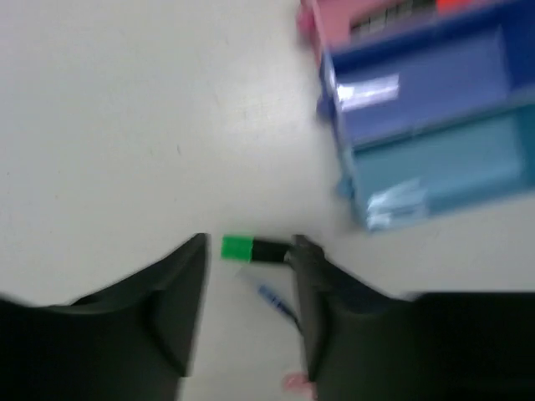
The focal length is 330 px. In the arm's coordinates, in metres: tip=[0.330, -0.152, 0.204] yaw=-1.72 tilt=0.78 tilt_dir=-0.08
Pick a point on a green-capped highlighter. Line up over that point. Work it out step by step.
Green-capped highlighter: pixel (238, 247)
Going straight down, the gripper lands at: (271, 199)
Error right in the image ≈ -0.033 m
Error up in the image ≈ -0.049 m
Image right, in the arm's axes = (cos(yaw), sin(yaw)) = (cos(-1.72), sin(-1.72)) = (-0.149, -0.989)
Image up, in the arm's axes = (-sin(yaw), cos(yaw)) = (0.989, -0.149)
Move = error right · image right + error up · image up = -0.033 · (-0.149, -0.989) + (-0.049) · (0.989, -0.149) = (-0.044, 0.040) m
New position = tip + move = (0.330, -0.152) + (-0.044, 0.040) = (0.286, -0.112) m
Length of the move = √((-0.044)² + 0.040²) = 0.059 m
Already lined up (within 0.02 m)? 0.059 ≥ 0.02, so no
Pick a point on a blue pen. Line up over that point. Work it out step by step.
Blue pen: pixel (276, 297)
Going straight down, the gripper lands at: (271, 199)
Error right in the image ≈ 0.005 m
Error up in the image ≈ -0.107 m
Image right, in the arm's axes = (cos(yaw), sin(yaw)) = (cos(-1.72), sin(-1.72)) = (-0.149, -0.989)
Image up, in the arm's axes = (-sin(yaw), cos(yaw)) = (0.989, -0.149)
Move = error right · image right + error up · image up = 0.005 · (-0.149, -0.989) + (-0.107) · (0.989, -0.149) = (-0.107, 0.011) m
New position = tip + move = (0.330, -0.152) + (-0.107, 0.011) = (0.223, -0.141) m
Length of the move = √((-0.107)² + 0.011²) = 0.108 m
Already lined up (within 0.02 m)? 0.108 ≥ 0.02, so no
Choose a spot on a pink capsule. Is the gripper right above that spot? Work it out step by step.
Pink capsule: pixel (294, 383)
Going straight down, the gripper lands at: (271, 199)
Error right in the image ≈ 0.026 m
Error up in the image ≈ -0.206 m
Image right, in the arm's axes = (cos(yaw), sin(yaw)) = (cos(-1.72), sin(-1.72)) = (-0.149, -0.989)
Image up, in the arm's axes = (-sin(yaw), cos(yaw)) = (0.989, -0.149)
Move = error right · image right + error up · image up = 0.026 · (-0.149, -0.989) + (-0.206) · (0.989, -0.149) = (-0.208, 0.005) m
New position = tip + move = (0.330, -0.152) + (-0.208, 0.005) = (0.122, -0.147) m
Length of the move = √((-0.208)² + 0.005²) = 0.208 m
Lined up (within 0.02 m)? 0.208 ≥ 0.02, so no
